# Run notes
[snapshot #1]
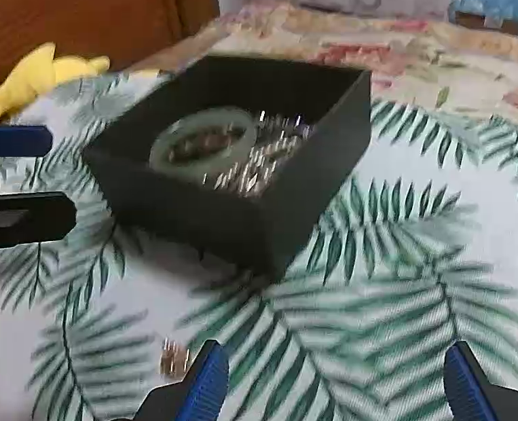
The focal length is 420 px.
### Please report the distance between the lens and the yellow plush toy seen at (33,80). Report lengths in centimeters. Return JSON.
{"answer_cm": 68.9}

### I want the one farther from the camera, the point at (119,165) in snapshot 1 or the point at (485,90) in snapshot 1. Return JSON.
{"answer": "point at (485,90) in snapshot 1"}

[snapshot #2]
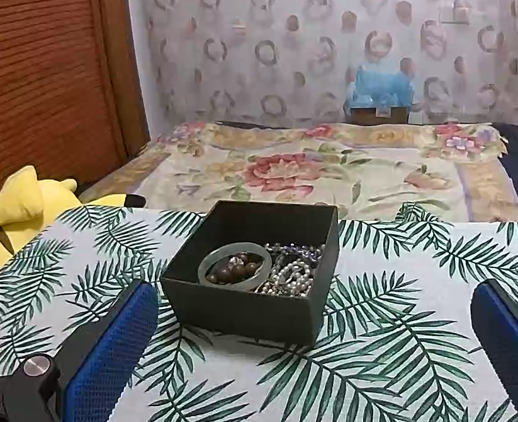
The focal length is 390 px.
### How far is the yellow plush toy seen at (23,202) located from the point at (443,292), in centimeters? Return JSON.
{"answer_cm": 79.8}

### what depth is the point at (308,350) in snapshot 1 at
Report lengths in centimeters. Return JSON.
{"answer_cm": 17.5}

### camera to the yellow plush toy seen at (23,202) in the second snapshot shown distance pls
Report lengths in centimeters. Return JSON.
{"answer_cm": 73.3}

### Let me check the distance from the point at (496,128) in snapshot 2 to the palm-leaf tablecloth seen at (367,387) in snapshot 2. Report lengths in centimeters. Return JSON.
{"answer_cm": 137.3}

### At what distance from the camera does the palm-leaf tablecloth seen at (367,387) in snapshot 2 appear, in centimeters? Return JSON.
{"answer_cm": 25.8}

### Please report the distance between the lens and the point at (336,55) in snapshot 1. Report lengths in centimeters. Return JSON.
{"answer_cm": 111.7}

